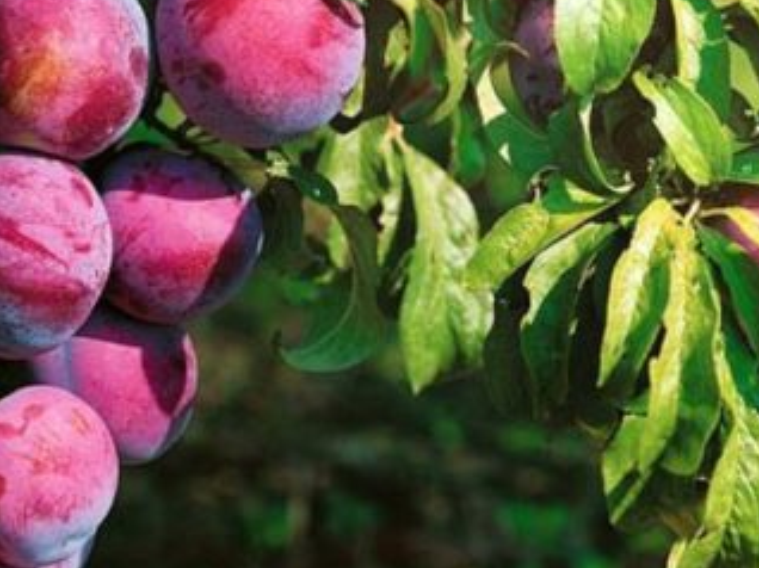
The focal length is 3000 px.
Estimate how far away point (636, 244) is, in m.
0.632
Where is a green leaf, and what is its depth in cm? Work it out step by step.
Position in the image: (440, 278)
Endpoints: (435, 163), (445, 373)
Size in pixels = sqrt((445 - 435)^2 + (373 - 163)^2) = 210 px
Physical size ≈ 5.2 cm
Distance from the camera = focal length * physical size / size in pixels = 3000 * 5.2 / 210 = 74.3 cm
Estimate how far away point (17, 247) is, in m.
0.629
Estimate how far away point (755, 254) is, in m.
0.646
